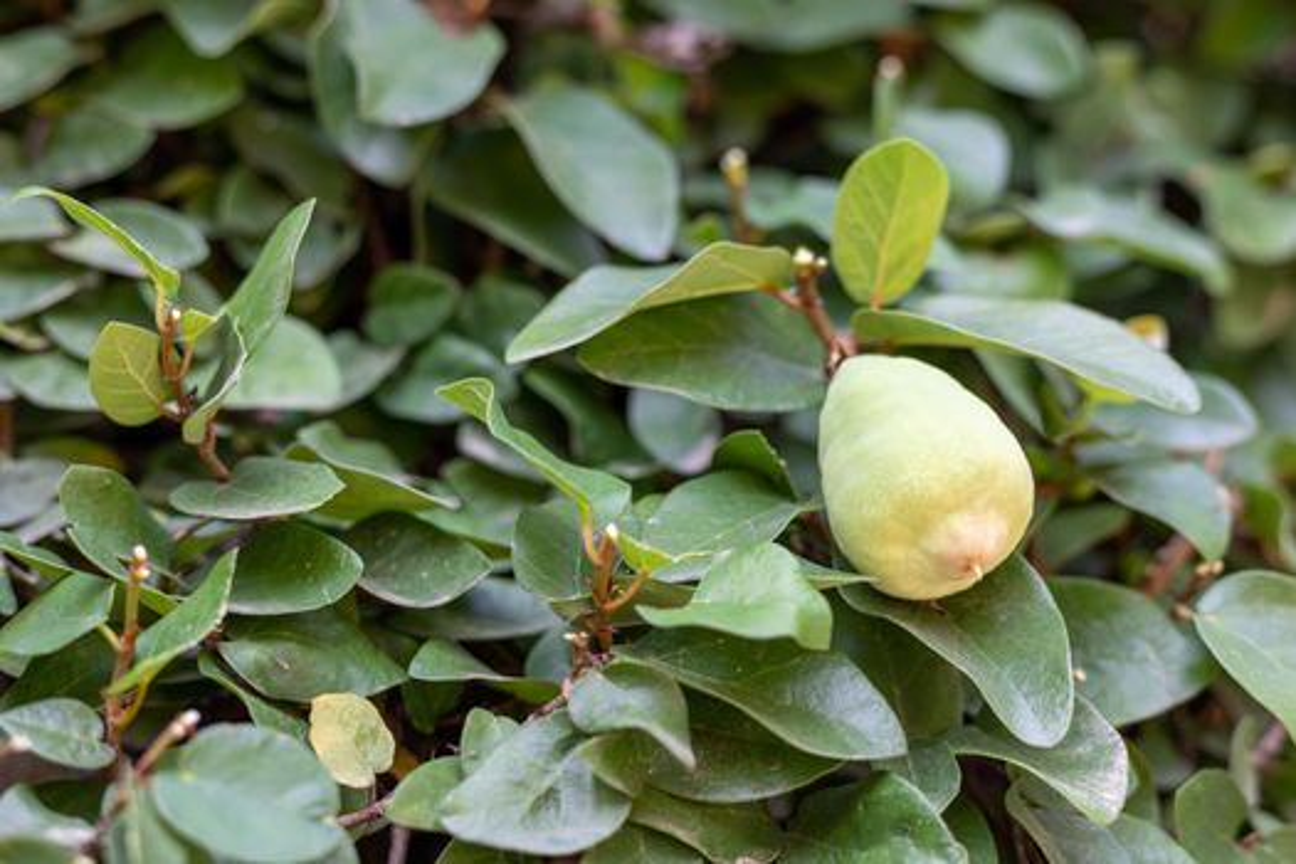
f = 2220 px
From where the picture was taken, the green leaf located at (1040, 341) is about 52 centimetres away.
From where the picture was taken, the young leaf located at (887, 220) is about 53 centimetres away.
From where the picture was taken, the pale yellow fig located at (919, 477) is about 47 centimetres away.
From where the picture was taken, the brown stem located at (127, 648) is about 45 centimetres away.
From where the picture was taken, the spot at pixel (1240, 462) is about 65 centimetres away.
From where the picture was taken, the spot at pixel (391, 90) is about 59 centimetres away.
